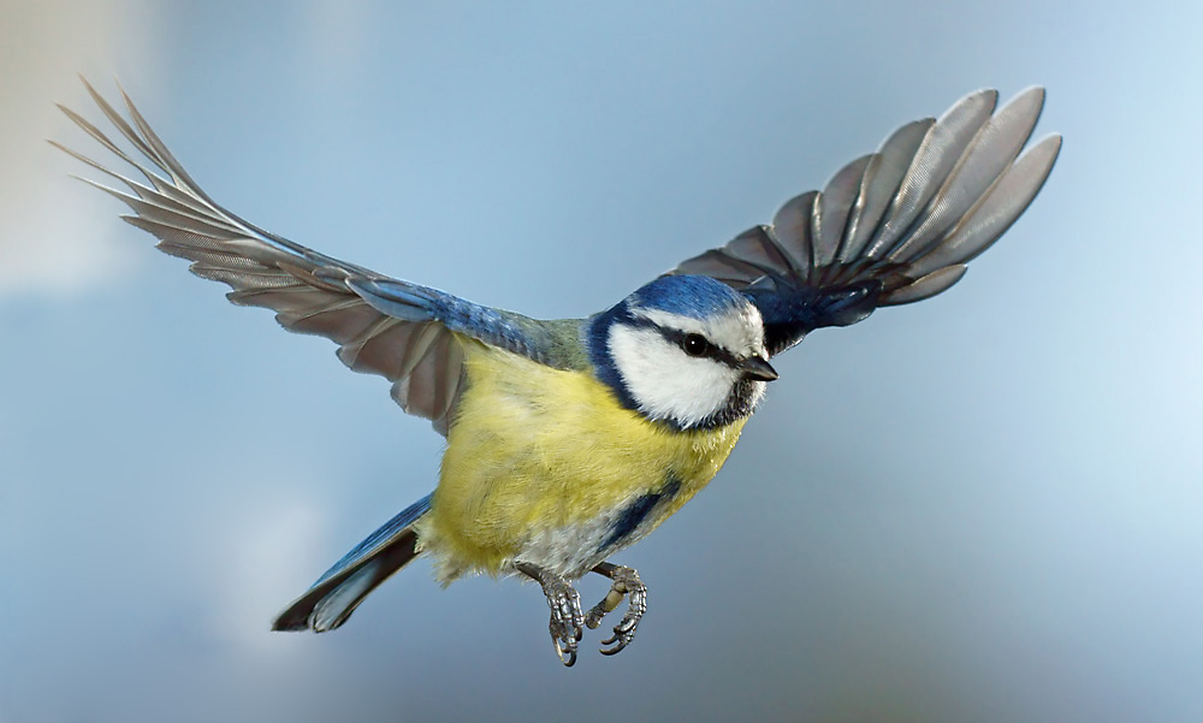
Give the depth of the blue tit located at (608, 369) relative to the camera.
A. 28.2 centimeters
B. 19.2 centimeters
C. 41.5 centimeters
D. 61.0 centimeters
A
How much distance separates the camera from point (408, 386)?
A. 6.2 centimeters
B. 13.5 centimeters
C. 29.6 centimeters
C
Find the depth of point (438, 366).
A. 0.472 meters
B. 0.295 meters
B
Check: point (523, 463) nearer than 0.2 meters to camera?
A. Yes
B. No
B
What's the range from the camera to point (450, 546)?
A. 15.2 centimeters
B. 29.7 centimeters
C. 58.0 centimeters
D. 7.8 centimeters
B
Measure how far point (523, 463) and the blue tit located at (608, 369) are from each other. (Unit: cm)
2.0 centimeters
